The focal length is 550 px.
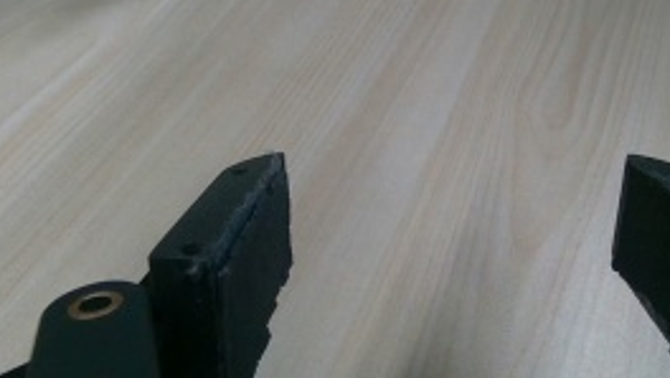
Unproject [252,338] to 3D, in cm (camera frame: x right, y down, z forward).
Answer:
(-1.2, 2.1, 8.3)

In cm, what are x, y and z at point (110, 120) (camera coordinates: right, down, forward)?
(-7.0, -2.2, 18.4)

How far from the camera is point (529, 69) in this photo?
0.650 feet

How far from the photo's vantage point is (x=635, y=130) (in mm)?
183

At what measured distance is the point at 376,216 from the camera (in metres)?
0.165

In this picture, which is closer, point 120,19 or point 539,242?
point 539,242

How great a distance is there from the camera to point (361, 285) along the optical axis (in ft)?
0.502

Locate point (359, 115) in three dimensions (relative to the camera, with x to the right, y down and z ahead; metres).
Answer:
(0.008, -0.025, 0.185)

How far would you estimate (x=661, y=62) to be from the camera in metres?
0.201

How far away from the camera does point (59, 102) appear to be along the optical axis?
18.8 centimetres

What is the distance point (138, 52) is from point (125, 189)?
5.8 centimetres

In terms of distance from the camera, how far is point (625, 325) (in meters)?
0.145

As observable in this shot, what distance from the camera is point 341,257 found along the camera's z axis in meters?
0.158

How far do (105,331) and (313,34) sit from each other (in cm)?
16.0

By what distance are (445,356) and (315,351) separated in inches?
1.31

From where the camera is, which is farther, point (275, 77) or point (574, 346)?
point (275, 77)

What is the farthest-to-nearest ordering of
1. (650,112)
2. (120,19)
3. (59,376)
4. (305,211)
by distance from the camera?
(120,19)
(650,112)
(305,211)
(59,376)

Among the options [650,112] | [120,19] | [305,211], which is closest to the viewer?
[305,211]

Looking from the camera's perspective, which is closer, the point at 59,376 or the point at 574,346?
the point at 59,376

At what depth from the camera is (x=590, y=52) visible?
0.204m

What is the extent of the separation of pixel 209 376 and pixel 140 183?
109mm

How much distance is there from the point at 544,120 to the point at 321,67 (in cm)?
8.1

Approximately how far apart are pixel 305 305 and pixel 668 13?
0.644 feet
